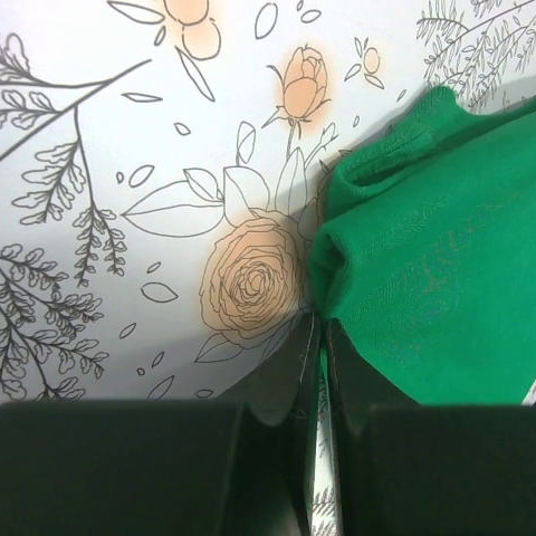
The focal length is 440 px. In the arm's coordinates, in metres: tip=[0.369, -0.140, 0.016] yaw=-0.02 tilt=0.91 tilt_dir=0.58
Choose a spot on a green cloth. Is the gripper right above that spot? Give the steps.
Green cloth: at (452, 248)
Where the gripper would land: (309, 319)
Offset right in the image: about 0.076 m
Offset up in the image: about 0.009 m
Image right, in the arm's axes = (cos(yaw), sin(yaw)) = (cos(-0.02), sin(-0.02)) = (1.000, -0.020)
Image up, in the arm's axes = (-sin(yaw), cos(yaw)) = (0.020, 1.000)
Move = offset right * image right + offset up * image up = 0.076 * (1.000, -0.020) + 0.009 * (0.020, 1.000) = (0.076, 0.007) m
Target = tip + move = (0.369, -0.140) + (0.076, 0.007) = (0.445, -0.133) m
Distance to move = sqrt(0.076^2 + 0.007^2) = 0.076 m
Lined up (within 0.02 m)? 0.076 >= 0.02, so no
